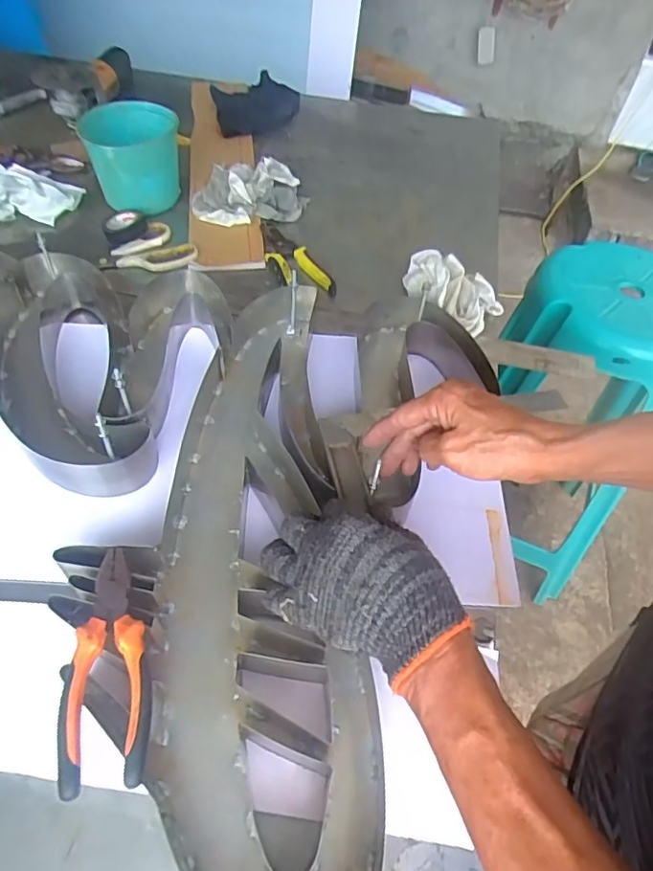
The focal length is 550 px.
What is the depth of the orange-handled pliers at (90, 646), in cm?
36.4
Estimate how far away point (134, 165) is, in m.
0.748
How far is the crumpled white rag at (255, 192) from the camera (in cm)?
82.3
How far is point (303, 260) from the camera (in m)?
0.740
